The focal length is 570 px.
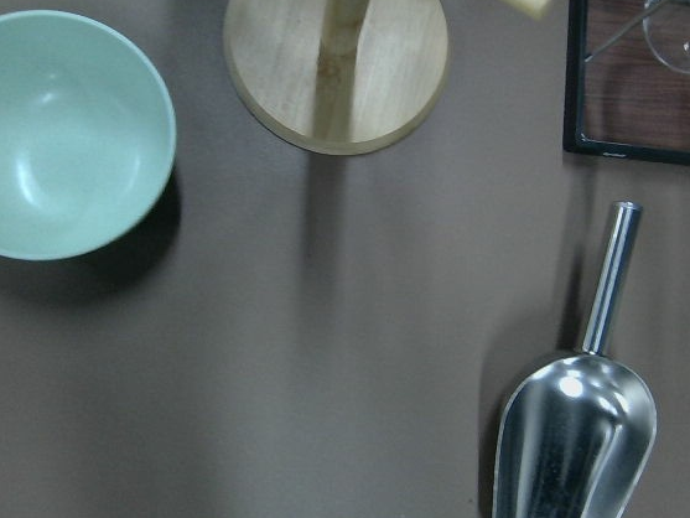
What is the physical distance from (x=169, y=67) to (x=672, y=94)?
1.134ft

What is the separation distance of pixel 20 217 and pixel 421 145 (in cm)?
25.0

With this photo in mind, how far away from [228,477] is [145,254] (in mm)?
147

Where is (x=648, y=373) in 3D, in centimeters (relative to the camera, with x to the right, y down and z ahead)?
(21.0, 7.9, 39.0)

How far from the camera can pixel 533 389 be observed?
0.342 meters

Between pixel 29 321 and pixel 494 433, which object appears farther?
pixel 494 433

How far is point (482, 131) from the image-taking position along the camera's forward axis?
1.287ft

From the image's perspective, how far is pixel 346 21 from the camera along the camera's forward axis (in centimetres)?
33.2

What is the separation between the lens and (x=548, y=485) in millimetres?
351

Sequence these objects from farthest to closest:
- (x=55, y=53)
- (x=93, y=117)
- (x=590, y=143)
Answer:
(x=590, y=143) > (x=93, y=117) > (x=55, y=53)

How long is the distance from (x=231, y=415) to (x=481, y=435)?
0.532 ft

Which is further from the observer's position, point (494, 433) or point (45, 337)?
point (494, 433)

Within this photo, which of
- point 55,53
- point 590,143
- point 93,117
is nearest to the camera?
point 55,53

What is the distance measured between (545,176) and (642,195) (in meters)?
0.073

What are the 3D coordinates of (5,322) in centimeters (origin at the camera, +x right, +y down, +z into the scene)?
(-20.3, 3.8, 34.6)

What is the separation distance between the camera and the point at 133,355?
353 mm

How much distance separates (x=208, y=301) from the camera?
0.361m

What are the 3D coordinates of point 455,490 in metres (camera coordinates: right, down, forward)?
(0.071, 0.150, 0.367)

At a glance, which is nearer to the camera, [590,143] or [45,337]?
[45,337]

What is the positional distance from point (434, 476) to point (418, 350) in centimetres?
8.2

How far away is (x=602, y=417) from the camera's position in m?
0.347

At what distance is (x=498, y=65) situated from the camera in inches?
15.69

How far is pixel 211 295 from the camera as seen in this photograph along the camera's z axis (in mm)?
361
